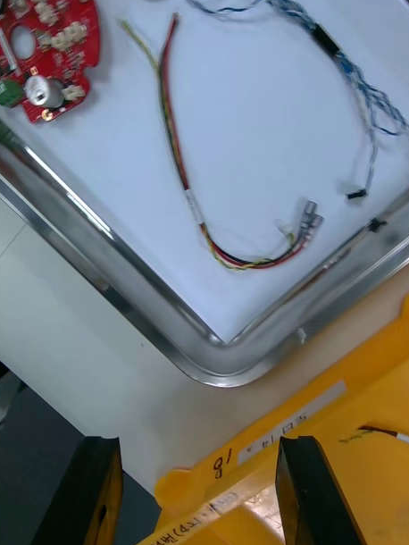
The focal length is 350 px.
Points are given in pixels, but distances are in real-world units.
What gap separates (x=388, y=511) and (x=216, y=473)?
148 mm

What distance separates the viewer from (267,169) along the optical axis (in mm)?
221

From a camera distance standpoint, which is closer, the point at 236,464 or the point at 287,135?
the point at 287,135

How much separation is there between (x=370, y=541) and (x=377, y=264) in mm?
244

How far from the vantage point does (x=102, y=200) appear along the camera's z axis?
0.776ft

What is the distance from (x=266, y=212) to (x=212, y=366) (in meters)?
0.108

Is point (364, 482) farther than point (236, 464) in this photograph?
Yes

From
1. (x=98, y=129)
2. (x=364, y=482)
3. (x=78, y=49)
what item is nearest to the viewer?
(x=78, y=49)

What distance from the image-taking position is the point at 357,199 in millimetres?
220

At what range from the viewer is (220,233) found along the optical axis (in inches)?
9.22

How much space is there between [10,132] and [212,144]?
0.440ft

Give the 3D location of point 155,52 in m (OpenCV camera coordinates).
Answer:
(-0.029, -0.131, 0.209)

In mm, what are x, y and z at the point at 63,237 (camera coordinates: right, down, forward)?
(-88, -22, 218)

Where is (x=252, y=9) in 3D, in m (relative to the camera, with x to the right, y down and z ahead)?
(0.027, -0.149, 0.199)

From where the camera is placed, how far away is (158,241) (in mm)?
240

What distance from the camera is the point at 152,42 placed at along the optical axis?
0.682 feet

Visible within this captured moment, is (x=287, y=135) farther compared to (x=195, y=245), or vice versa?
(x=195, y=245)

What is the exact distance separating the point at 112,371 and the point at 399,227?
226 millimetres

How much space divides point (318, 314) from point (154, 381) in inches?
5.40

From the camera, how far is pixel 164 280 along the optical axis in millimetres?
247

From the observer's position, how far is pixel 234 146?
21.9 cm

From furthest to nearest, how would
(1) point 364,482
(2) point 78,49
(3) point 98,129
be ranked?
(1) point 364,482
(3) point 98,129
(2) point 78,49

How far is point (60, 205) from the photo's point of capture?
23.2 cm
